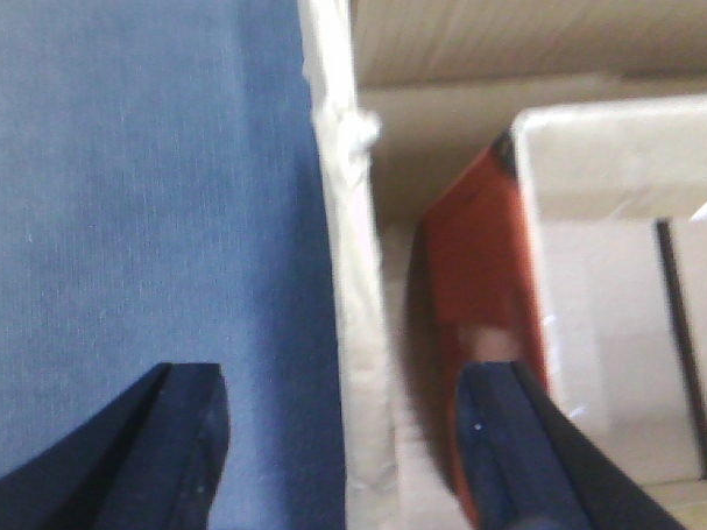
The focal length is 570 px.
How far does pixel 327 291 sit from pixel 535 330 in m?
0.159

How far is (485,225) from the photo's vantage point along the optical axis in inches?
7.05

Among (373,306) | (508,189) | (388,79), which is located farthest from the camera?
(388,79)

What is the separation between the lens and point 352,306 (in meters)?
0.104

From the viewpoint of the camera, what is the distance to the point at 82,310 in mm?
293

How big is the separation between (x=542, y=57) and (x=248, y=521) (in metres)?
0.266

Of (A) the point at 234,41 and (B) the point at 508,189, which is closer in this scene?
(B) the point at 508,189

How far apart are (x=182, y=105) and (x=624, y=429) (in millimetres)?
285

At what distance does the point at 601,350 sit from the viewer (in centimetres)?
29.9

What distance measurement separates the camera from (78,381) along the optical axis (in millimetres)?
289

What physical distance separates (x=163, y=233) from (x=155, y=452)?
233 mm

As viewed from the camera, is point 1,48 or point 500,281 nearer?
point 500,281

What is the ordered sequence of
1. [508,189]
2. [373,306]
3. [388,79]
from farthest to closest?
[388,79]
[508,189]
[373,306]

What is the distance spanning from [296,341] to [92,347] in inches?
4.06

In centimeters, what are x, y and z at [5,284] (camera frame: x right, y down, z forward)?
(-17.7, 1.0, 29.0)

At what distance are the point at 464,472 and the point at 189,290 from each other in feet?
0.717

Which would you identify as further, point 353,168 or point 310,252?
point 310,252

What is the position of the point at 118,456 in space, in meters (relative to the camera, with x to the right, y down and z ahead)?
(-0.032, 0.026, 0.079)

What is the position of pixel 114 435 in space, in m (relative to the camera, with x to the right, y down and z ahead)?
(-0.033, 0.024, 0.081)

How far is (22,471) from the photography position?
0.237 ft

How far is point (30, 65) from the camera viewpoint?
1.015 feet

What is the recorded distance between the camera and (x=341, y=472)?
27.4 cm

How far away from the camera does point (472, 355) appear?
216mm
